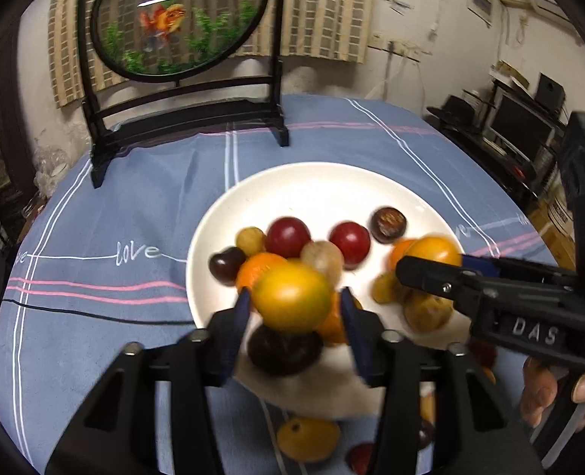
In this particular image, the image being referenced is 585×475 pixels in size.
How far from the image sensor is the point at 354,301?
0.105 m

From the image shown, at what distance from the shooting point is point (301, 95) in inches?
20.75

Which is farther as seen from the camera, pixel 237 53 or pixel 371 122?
pixel 237 53

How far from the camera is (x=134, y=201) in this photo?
0.814 ft

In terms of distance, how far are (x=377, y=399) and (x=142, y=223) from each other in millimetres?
274

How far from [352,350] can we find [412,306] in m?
0.104

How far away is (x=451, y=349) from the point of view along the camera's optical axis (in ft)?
0.208

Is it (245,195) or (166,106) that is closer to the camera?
(245,195)

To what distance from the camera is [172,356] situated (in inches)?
2.48

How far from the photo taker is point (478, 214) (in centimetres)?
27.0

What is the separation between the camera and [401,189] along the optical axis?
24.7 cm

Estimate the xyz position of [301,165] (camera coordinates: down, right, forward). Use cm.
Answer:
(-8.3, 1.1, 25.8)

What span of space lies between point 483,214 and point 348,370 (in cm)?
31.7

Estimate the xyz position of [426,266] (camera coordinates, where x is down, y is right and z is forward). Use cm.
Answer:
(1.6, 7.3, 11.1)

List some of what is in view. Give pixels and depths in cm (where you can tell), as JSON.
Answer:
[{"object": "blue checked cloth", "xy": [124, 204], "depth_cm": 24.4}, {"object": "black cable", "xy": [146, 323]}, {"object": "white plate", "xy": [323, 189], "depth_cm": 26.1}, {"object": "yellow-orange fruit", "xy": [292, 280], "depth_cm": 10.1}, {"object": "black stand", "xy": [180, 35]}]

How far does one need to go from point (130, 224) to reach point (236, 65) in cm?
89.3

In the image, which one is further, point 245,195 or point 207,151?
point 207,151

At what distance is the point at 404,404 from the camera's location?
0.149 feet
